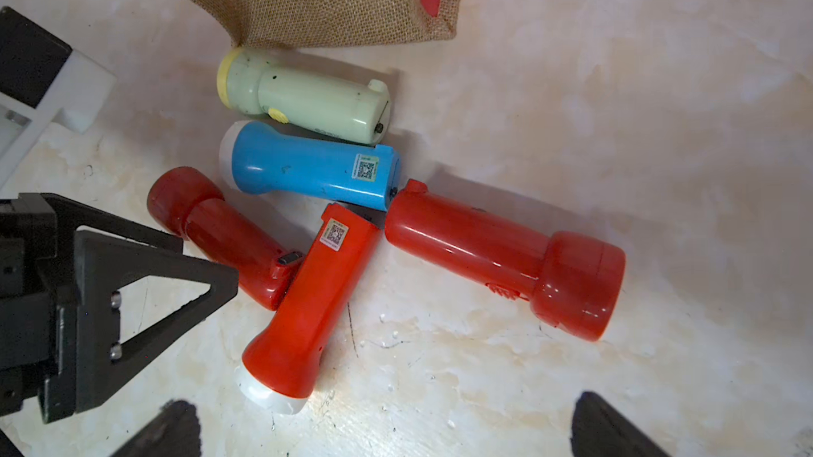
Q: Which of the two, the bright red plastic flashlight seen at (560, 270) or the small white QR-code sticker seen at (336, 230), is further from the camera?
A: small white QR-code sticker
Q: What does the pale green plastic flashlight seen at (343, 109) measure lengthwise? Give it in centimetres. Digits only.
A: 12.4
